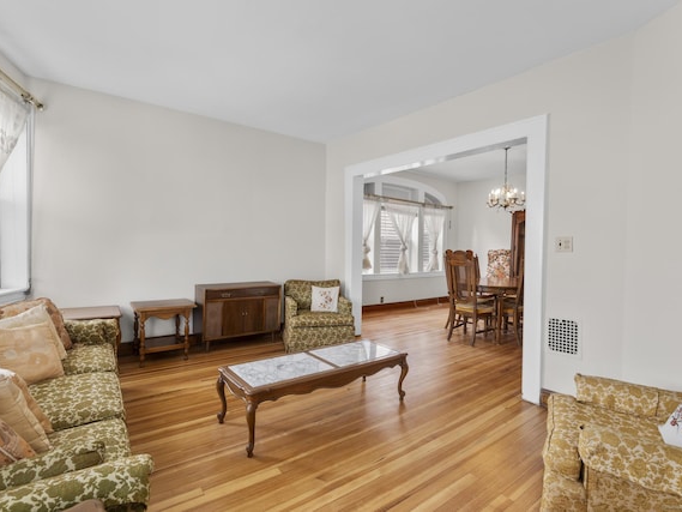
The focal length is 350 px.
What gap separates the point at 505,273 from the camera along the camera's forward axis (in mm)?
7306

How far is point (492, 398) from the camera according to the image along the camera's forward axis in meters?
2.99

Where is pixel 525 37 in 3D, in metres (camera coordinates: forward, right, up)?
(2.54, 1.34, 1.59)

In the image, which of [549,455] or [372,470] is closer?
[549,455]

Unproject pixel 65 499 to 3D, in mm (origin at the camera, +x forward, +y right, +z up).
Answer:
(971, -764, -675)

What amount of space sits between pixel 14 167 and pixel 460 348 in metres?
5.12

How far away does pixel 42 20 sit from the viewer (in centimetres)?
248

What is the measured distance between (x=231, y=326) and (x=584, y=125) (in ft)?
12.9

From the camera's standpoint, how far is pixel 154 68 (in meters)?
3.11

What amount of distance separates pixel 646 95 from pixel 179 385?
14.0 feet

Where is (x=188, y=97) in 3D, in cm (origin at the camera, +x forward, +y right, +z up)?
(373, -162, 168)

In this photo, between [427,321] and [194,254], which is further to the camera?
[427,321]

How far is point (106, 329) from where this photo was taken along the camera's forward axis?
2916 millimetres

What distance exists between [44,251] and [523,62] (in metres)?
4.70

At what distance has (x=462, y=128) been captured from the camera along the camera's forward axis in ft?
11.4

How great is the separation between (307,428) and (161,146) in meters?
3.45

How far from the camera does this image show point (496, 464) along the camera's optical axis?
2.07 m

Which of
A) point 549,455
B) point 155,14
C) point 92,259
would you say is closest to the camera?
point 549,455

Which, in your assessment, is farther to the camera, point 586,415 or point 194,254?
point 194,254

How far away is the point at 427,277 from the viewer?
25.6ft

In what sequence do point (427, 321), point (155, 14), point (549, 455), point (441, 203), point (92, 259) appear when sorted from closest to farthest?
point (549, 455)
point (155, 14)
point (92, 259)
point (427, 321)
point (441, 203)

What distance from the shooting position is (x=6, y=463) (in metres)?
1.09

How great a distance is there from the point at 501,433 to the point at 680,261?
159 cm
